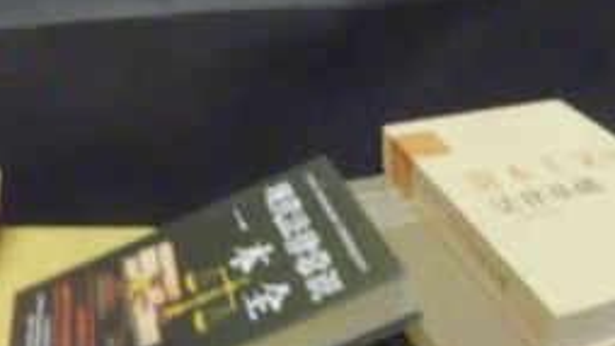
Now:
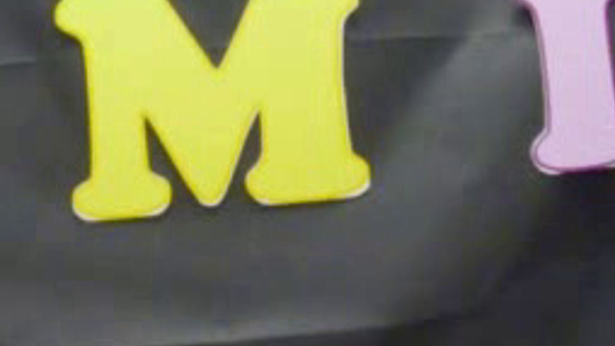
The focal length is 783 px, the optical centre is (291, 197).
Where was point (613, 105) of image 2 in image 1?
out of view
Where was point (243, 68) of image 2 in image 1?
out of view
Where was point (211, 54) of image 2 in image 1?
out of view
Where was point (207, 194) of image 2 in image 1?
out of view
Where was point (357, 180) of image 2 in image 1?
out of view
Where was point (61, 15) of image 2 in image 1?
out of view
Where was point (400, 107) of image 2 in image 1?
out of view
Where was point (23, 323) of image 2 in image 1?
out of view
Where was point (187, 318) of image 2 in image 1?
out of view
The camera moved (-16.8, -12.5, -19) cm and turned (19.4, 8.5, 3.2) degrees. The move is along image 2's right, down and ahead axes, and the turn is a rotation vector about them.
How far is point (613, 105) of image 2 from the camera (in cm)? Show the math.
Match in image 1: out of view, so can't triangulate
Depth ~ 97.3 cm
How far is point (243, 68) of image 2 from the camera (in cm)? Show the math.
Match in image 1: out of view, so can't triangulate
Depth ~ 90.6 cm
